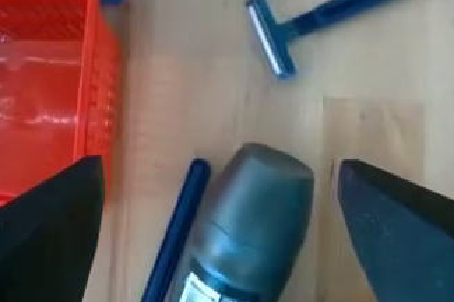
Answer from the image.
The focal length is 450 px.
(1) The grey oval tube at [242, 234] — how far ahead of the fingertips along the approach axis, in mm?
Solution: The remaining forward travel before the fingers are even with the grey oval tube at [242, 234] is 50 millimetres.
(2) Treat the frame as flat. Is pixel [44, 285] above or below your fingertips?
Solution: In the frame, pixel [44, 285] is below the fingertips.
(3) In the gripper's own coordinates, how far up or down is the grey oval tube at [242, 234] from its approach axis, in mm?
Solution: The gripper's vertical error to the grey oval tube at [242, 234], expressed in its own frame, is 54 millimetres down.
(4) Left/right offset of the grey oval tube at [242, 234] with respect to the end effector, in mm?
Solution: Measured sideways from the fingers, the position of the grey oval tube at [242, 234] is 13 millimetres right.
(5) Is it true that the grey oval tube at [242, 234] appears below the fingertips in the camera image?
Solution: Yes.
